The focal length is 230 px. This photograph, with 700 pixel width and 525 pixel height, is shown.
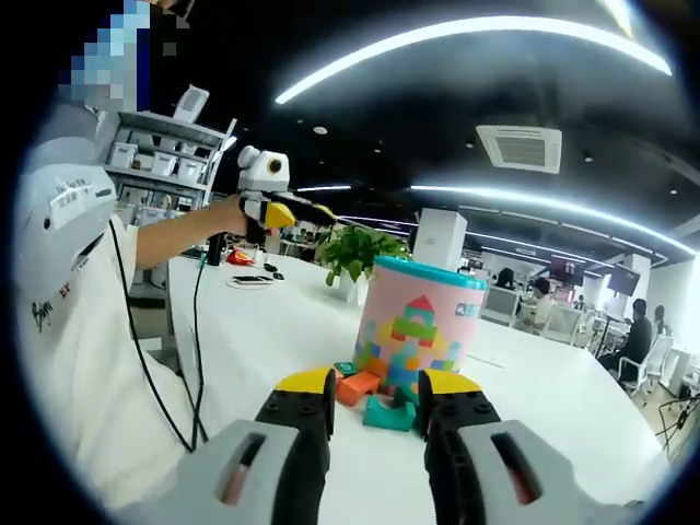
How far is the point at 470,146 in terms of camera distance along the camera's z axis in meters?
2.53

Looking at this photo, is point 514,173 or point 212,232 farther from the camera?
point 514,173

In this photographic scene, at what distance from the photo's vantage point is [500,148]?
2.07 metres

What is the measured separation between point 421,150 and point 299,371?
11.739 feet

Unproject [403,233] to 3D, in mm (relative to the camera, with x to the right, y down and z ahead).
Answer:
(887, -832, 5716)

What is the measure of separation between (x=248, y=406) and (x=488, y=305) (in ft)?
9.15

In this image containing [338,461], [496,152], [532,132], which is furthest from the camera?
[496,152]

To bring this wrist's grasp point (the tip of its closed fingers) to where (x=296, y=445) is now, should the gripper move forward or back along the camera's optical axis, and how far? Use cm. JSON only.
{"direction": "back", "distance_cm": 7.6}

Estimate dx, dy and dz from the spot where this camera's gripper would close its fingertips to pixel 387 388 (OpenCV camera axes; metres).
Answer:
(0.019, 0.129, 0.183)

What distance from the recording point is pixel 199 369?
23.4cm

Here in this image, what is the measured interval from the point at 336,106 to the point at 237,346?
3.13m

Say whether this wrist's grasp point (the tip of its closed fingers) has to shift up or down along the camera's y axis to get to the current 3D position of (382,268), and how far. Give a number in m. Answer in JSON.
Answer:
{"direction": "up", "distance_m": 0.052}

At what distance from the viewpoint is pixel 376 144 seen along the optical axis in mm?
3342

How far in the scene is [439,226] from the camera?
5704 mm

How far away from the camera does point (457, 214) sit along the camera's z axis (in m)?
5.46

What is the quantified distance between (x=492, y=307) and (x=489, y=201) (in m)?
2.93

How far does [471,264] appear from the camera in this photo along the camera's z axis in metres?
5.68

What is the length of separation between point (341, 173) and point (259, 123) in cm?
224.7

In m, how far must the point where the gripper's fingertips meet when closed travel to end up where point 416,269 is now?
0.19

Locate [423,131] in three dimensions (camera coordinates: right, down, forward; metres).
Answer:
(0.753, -1.817, 2.647)

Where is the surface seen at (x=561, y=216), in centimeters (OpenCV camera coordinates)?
(416.3, -108.5, 353.1)

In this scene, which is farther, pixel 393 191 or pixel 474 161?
pixel 393 191

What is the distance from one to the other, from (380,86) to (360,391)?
2747 millimetres

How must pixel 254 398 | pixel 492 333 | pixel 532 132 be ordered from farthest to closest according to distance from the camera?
pixel 532 132 > pixel 492 333 > pixel 254 398

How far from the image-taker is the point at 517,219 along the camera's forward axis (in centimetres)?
456.2

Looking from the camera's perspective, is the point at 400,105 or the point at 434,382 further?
the point at 400,105

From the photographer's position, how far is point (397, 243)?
86.4cm
